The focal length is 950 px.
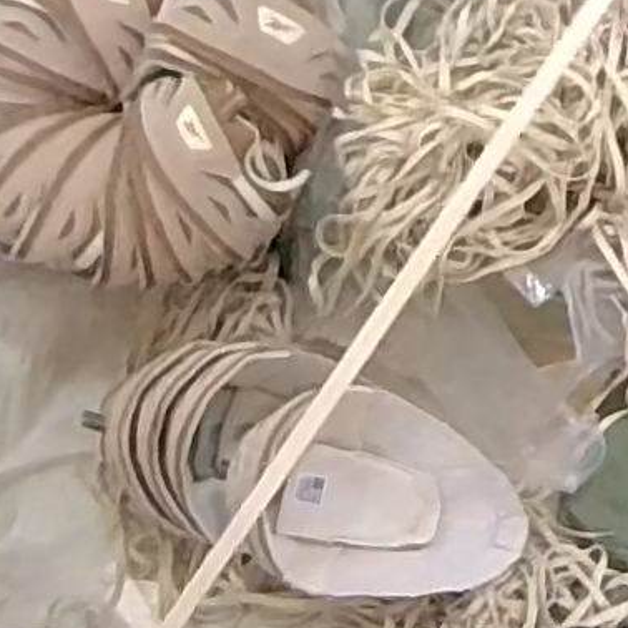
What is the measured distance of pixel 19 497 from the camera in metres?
0.911

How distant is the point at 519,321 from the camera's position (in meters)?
0.828

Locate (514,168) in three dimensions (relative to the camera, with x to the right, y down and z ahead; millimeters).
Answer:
(162, -115, 759)

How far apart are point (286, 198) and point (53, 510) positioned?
0.352 meters

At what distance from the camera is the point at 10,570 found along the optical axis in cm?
87.4

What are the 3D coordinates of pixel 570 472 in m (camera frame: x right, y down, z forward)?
(0.233, 0.144, 0.829)

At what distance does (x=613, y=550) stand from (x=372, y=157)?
0.409 metres

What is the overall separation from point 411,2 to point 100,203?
314 millimetres

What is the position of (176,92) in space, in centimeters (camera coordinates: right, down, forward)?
(-10.5, -17.6, 81.7)

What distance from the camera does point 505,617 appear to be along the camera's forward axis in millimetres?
750

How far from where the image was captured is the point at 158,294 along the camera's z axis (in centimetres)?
97.0

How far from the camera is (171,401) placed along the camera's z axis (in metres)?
0.800

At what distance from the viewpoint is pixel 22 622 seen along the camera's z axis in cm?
85.7

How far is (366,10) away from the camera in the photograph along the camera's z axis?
87.1cm

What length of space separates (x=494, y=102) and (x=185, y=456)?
0.376m

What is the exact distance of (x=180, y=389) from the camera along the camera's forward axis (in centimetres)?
80.0

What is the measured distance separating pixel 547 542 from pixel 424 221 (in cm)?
29.5

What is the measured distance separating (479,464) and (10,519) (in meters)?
0.433
